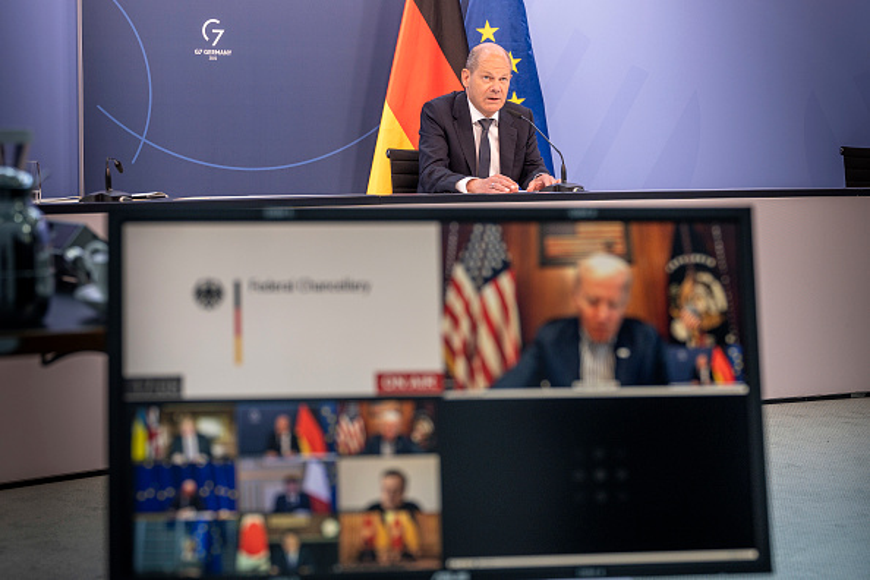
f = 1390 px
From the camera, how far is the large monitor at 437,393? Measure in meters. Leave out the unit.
1.135
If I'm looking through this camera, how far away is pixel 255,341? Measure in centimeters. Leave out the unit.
113.3
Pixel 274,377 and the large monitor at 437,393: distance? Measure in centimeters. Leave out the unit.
13.3
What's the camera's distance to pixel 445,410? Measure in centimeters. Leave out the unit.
113.8
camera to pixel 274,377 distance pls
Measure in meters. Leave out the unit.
1.131
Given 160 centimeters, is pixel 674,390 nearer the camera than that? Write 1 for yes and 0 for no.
1
